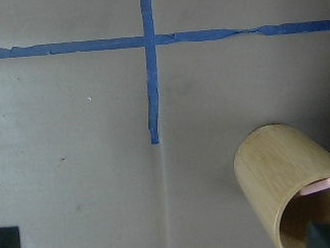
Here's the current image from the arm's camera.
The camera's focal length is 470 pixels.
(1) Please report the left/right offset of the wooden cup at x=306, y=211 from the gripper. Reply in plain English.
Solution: The lateral offset of the wooden cup at x=306, y=211 from the gripper fingertips is 14.9 cm right.
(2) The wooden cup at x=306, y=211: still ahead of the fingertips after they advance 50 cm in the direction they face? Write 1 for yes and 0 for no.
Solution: 0
